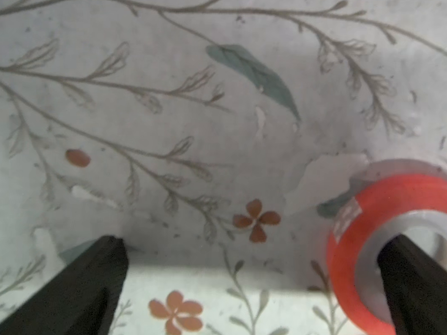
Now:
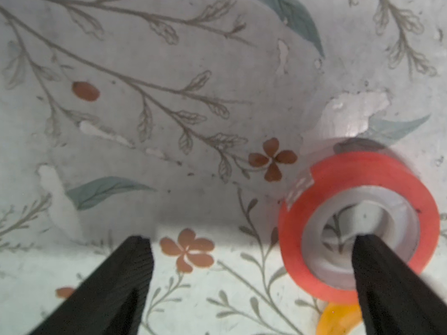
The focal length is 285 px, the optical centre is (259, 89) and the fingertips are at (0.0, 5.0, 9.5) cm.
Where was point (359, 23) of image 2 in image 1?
[332, 88]
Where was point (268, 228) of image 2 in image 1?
[255, 291]
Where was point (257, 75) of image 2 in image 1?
[237, 140]
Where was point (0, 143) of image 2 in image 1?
out of view
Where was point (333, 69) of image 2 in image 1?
[311, 132]
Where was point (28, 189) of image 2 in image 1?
[23, 251]
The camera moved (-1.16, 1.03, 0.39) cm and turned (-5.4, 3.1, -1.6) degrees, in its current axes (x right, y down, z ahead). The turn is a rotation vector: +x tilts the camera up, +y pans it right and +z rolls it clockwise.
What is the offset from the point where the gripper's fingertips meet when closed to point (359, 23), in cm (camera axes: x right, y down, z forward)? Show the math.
In image 1: (332, 88)
Lens distortion: small
Without the rotation = (332, 88) rotated by (5.4, -3.1, 1.6) degrees = (316, 63)
Parallax in x = 316 - 359 = -43 px
Pixels from centre = 316 - 259 = 57 px
Depth = (focal length * move right - pixels from centre * move ahead) / parallax = (285 * (-1.16) - 57 * 0.39) / (-43) = (-330.6 - 22.23) / (-43) = -352.83 / (-43) = 8.2 cm
Right of the camera = (x - centre x) * depth / focal length = (359 - 259) * 8.2 / 285 = 2.9 cm
Down from the camera = (y - centre y) * depth / focal length = (23 - 89) * 8.2 / 285 = -1.9 cm
From the fingertips = (right, down, depth) - fingertips = (2.9, -1.9, 8.2) - (0.0, 5.0, 9.5) = (2.9, -6.9, -1.3) cm
Would the fingertips close on that exact spot? no
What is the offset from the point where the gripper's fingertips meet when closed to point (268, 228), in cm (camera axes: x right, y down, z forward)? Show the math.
In image 1: (255, 291)
Lens distortion: small
Without the rotation = (255, 291) rotated by (5.4, -3.1, 1.6) degrees = (235, 253)
Parallax in x = 235 - 268 = -33 px
Pixels from centre = 235 - 259 = -24 px
Depth = (focal length * move right - pixels from centre * move ahead) / parallax = (285 * (-1.16) - (-24) * 0.39) / (-33) = (-330.6 - (-9.36)) / (-33) = -321.24 / (-33) = 9.7 cm
Right of the camera ≈ 0.3 cm
Down from the camera ≈ 4.5 cm
From the fingertips = (right, down, depth) - fingertips = (0.3, 4.5, 9.7) - (0.0, 5.0, 9.5) = (0.3, -0.5, 0.2) cm
Would the fingertips close on that exact spot? yes
